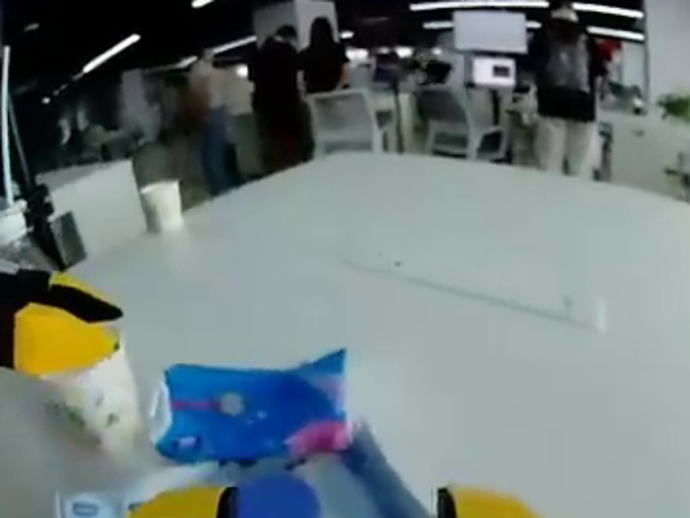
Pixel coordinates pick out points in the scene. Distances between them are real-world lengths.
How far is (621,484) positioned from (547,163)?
2.601 meters

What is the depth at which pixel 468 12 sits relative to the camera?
2779 mm

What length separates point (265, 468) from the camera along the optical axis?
8.75 inches

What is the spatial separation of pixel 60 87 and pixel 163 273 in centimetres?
504.6

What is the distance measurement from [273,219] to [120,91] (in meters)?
4.619

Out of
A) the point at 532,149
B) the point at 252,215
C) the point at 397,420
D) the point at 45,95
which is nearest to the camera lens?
the point at 397,420

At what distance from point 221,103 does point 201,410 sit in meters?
3.924

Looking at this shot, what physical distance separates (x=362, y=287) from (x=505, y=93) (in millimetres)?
3151

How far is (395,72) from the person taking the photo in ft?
10.586

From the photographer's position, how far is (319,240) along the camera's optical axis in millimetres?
565

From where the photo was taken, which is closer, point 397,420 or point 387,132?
point 397,420

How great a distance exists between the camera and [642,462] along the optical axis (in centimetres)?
19.2

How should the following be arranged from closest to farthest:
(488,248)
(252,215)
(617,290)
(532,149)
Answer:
(617,290) → (488,248) → (252,215) → (532,149)

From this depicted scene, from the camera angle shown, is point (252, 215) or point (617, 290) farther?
point (252, 215)

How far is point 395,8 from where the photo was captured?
3009mm

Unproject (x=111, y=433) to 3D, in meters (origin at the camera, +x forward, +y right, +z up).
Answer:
(0.234, -0.165, -0.119)

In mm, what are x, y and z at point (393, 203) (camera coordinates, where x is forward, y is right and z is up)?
(689, 82, 94)

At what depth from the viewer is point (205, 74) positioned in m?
3.525

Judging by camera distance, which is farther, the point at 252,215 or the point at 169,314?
the point at 252,215

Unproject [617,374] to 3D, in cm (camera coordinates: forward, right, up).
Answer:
(27.2, 22.5, -8.6)

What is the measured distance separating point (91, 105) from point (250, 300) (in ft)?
15.793

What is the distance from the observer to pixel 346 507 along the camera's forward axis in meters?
0.194

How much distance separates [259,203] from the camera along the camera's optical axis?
768mm
